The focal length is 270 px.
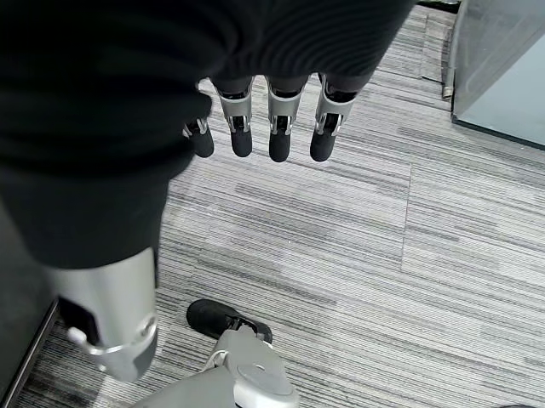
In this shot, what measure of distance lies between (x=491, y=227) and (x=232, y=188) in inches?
24.42

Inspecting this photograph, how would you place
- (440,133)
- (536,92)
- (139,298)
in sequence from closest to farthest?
(139,298) → (536,92) → (440,133)

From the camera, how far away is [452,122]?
0.74 m

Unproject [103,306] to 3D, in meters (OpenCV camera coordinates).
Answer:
(-0.043, 0.025, 0.075)

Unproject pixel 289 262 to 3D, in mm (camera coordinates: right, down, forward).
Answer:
(69, 102, 590)

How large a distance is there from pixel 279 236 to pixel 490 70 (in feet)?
2.09

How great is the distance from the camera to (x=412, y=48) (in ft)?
2.80

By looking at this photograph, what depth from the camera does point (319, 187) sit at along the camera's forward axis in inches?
26.02

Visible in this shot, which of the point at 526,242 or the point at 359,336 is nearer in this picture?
the point at 359,336

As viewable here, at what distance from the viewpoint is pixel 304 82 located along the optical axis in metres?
0.12

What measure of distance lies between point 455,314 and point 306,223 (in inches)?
14.03

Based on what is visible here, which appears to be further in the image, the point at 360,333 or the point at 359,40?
the point at 360,333

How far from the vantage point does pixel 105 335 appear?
0.08 metres

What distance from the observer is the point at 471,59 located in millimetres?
724

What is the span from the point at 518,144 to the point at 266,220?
0.72 metres

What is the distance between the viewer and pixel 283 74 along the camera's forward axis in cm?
7.5

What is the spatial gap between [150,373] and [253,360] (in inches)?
13.02

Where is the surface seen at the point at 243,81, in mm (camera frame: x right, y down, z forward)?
(-6, -53, 106)

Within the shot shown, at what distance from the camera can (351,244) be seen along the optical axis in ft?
1.99

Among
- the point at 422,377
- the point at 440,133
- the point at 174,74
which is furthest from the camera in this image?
the point at 440,133

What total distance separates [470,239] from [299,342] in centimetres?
46.0

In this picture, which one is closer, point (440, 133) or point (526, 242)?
point (526, 242)

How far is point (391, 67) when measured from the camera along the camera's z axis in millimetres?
820
